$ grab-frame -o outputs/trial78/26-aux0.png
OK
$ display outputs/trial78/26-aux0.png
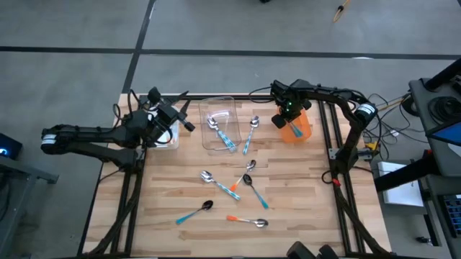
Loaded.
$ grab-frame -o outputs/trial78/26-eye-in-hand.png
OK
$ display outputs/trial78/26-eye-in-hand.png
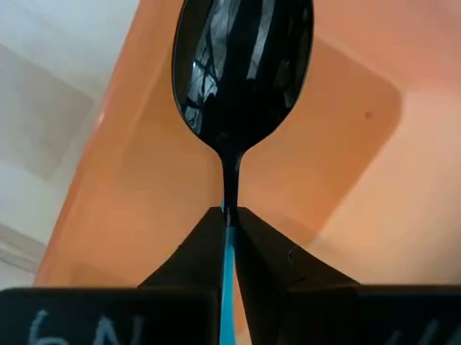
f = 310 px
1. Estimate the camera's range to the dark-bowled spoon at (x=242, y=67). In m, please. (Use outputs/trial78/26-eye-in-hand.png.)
0.085 m
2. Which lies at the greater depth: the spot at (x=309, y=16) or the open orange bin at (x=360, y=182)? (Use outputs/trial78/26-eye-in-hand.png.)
The open orange bin at (x=360, y=182)
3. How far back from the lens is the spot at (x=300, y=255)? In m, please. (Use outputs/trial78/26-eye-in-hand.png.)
0.073 m
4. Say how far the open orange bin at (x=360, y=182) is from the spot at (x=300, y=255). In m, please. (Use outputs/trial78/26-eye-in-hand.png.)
0.101 m
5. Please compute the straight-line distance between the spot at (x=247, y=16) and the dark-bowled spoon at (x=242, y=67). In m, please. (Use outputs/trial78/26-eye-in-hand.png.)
0.013 m
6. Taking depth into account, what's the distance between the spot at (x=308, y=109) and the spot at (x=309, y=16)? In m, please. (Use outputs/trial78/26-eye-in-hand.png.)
0.059 m
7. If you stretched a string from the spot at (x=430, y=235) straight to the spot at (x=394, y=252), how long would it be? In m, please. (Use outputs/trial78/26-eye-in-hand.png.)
0.022 m
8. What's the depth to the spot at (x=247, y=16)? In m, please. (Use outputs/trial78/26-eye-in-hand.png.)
0.081 m
